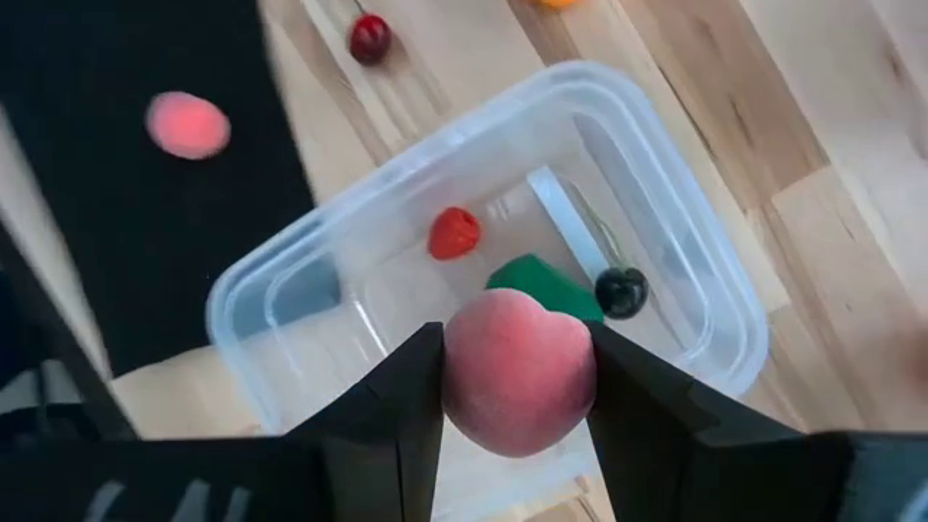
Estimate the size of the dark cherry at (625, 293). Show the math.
True size ≈ 2.3 cm
Edge pixels: (595, 293), (647, 293)
Apparent size = 647 - 595 = 52 px
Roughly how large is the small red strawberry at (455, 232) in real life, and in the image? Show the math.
True size ≈ 2.9 cm
Edge pixels: (432, 256), (474, 214)
Apparent size = sqrt((474 - 432)^2 + (256 - 214)^2) = 59 px
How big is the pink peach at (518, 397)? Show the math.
True size ≈ 3.1 cm
Edge pixels: (517, 457), (521, 292)
Apparent size = sqrt((521 - 517)^2 + (457 - 292)^2) = 165 px
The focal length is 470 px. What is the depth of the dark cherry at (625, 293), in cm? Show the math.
Depth = focal length * true size / apparent size = 470 * 2.3 / 52 = 20.8 cm
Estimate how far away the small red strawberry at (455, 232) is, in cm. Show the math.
Depth = focal length * true size / apparent size = 470 * 2.9 / 59 = 23.1 cm
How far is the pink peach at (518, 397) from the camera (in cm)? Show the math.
Depth = focal length * true size / apparent size = 470 * 3.1 / 165 = 8.8 cm
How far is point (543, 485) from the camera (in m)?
0.253
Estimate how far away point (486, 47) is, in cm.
23.5
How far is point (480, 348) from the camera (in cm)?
8.7
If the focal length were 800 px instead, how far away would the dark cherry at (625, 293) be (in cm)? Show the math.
Depth = focal length * true size / apparent size = 800 * 2.3 / 52 = 35.4 cm
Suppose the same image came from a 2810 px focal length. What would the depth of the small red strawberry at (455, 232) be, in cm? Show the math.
Depth = focal length * true size / apparent size = 2810 * 2.9 / 59 = 138.1 cm
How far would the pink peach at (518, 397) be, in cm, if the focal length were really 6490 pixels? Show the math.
Depth = focal length * true size / apparent size = 6490 * 3.1 / 165 = 121.9 cm
